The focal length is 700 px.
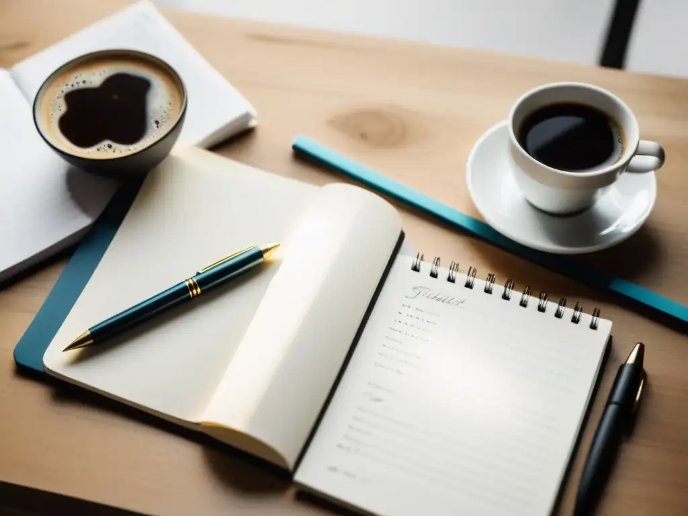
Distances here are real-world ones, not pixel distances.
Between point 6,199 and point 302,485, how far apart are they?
39cm

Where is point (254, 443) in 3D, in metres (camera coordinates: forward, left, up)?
(0.51, 0.07, -0.14)

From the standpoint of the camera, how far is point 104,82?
67 cm

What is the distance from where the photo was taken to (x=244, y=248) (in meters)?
0.62

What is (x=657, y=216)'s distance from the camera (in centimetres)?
67

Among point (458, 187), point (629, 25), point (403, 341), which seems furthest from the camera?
point (629, 25)

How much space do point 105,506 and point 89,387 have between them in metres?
0.09

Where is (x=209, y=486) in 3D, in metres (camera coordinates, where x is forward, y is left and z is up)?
(0.52, 0.10, -0.17)

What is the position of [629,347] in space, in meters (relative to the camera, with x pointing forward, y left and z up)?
(0.59, -0.24, -0.08)

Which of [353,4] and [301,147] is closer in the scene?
[301,147]

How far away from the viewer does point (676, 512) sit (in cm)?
52

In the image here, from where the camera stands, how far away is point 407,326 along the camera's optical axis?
58 cm

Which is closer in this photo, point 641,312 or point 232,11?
point 641,312

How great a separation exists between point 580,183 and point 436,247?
0.46ft

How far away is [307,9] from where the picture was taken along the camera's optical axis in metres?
1.13

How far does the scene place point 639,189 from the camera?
66cm

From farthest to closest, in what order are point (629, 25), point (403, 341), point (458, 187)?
point (629, 25) → point (458, 187) → point (403, 341)

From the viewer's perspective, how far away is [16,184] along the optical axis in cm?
67

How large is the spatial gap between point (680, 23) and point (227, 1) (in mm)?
743

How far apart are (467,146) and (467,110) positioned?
5cm

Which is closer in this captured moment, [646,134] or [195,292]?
[195,292]

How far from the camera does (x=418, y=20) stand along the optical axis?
1138mm

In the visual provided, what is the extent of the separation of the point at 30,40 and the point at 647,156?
68cm
